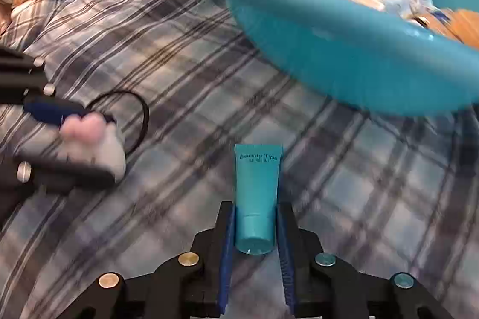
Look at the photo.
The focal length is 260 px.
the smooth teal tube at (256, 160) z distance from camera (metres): 0.13
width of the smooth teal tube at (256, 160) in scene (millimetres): 19
